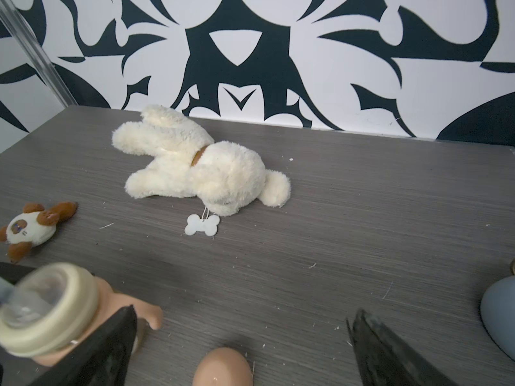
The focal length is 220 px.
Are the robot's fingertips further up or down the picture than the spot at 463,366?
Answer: up
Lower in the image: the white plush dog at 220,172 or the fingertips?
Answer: the fingertips
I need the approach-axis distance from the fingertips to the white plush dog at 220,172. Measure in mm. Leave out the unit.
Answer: 205
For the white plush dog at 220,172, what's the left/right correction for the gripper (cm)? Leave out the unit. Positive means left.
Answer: 4.2
